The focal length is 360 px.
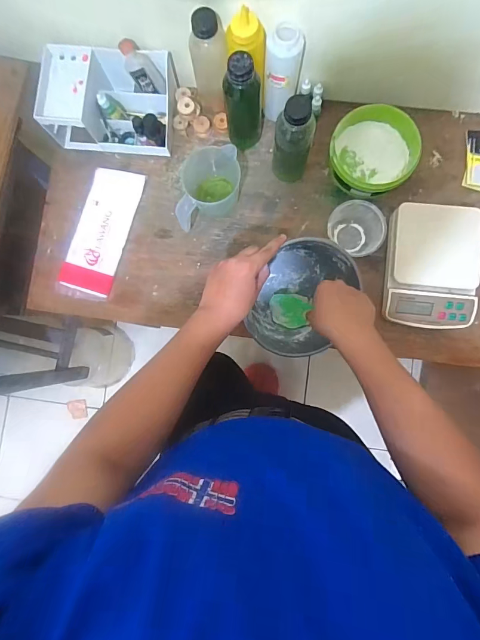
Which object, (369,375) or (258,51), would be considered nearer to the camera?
(369,375)

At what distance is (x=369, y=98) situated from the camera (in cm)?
70.8

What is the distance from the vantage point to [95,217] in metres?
0.71

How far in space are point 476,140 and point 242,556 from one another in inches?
32.31

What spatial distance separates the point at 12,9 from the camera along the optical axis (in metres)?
0.64

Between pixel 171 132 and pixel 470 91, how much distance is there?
57.8cm

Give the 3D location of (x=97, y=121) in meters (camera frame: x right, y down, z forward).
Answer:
(-0.275, -0.382, 0.688)

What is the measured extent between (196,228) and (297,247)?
0.21 m

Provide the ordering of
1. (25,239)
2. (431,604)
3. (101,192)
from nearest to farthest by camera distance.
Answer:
(431,604), (101,192), (25,239)

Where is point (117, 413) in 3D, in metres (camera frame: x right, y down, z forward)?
(-0.147, 0.112, 0.430)

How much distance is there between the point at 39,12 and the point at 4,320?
783 millimetres

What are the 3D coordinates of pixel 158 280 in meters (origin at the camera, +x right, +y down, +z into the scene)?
(-0.162, -0.079, 0.710)

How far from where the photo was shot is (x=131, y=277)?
28.07 inches

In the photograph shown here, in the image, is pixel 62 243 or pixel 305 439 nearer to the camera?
pixel 305 439

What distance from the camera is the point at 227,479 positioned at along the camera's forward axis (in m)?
0.32

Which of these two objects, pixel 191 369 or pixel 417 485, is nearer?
pixel 417 485

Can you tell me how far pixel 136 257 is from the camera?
2.358ft

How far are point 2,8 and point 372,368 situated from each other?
2.877 feet

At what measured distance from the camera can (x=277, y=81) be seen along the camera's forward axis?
613 millimetres

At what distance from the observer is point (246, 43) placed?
56.4 centimetres

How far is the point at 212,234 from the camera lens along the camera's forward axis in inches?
28.13

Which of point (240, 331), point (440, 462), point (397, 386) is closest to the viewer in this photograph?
point (440, 462)

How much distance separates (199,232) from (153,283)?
13.7cm
